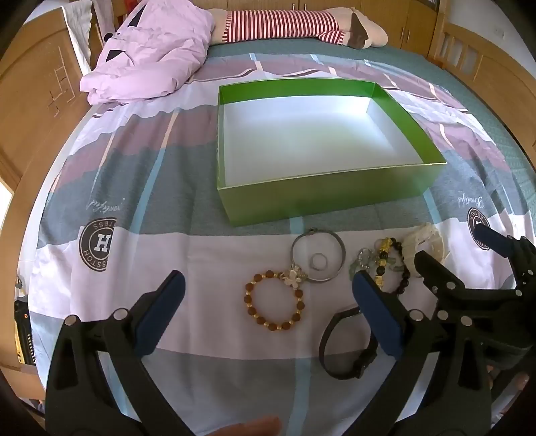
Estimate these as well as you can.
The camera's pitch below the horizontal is 62°.
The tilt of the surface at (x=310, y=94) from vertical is 2°.
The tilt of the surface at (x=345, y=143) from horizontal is 0°.
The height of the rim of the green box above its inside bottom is 70 mm.
